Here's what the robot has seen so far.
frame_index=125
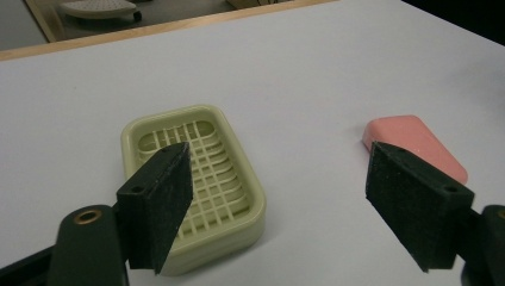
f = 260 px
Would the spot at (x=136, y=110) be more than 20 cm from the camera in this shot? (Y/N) Y.
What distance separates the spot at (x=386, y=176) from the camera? 9 cm.
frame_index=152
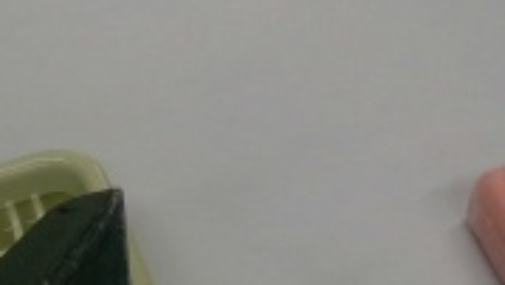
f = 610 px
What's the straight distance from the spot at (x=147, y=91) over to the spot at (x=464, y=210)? 15 cm.
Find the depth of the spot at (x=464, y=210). 24 cm.
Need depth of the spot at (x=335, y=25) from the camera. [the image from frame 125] 43 cm.
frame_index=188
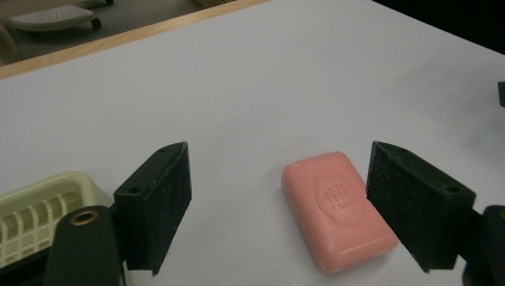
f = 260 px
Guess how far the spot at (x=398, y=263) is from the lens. 17 cm.
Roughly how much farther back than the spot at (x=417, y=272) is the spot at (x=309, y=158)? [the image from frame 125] 6 cm.
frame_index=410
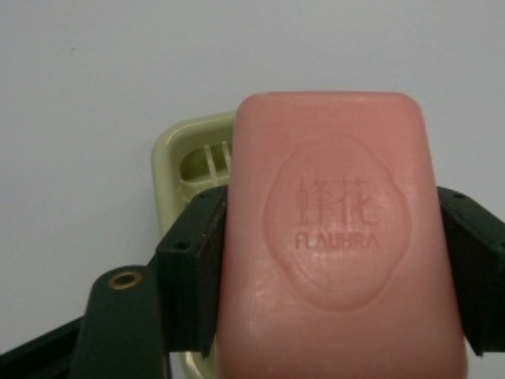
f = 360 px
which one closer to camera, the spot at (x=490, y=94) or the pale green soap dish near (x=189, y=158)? The pale green soap dish near (x=189, y=158).
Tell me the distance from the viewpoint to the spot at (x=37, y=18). 27 cm.
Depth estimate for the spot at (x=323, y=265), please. 7 cm.
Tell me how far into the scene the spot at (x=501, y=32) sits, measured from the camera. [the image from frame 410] 25 cm.
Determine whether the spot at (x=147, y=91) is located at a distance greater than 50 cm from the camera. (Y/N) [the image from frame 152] N.
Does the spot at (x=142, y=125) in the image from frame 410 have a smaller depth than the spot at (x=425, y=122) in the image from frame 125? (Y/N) Y.
